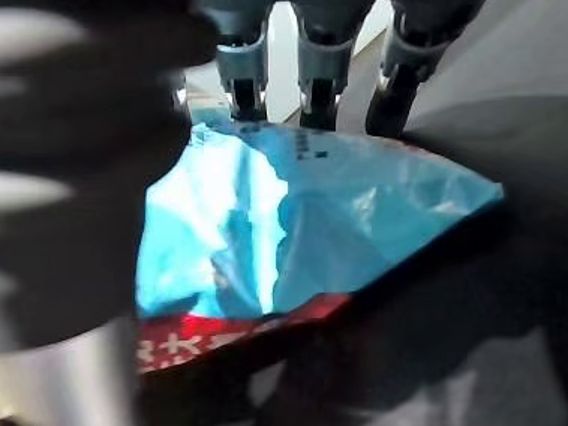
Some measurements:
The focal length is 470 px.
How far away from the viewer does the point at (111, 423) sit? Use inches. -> 3.0in.
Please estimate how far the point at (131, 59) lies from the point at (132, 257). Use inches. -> 1.1in.
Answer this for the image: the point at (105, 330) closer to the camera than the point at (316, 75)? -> Yes.
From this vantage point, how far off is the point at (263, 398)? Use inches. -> 5.4in.
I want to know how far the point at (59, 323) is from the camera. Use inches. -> 2.5in.
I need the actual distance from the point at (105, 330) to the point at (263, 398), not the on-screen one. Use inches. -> 3.1in.
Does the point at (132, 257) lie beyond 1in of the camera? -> Yes.
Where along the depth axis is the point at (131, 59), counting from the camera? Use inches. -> 2.1in.
